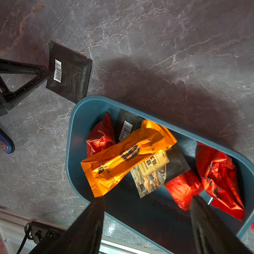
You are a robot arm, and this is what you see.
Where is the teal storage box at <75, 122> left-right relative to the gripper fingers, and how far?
10.2 cm left
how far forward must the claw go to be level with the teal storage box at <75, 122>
around 11.8 cm
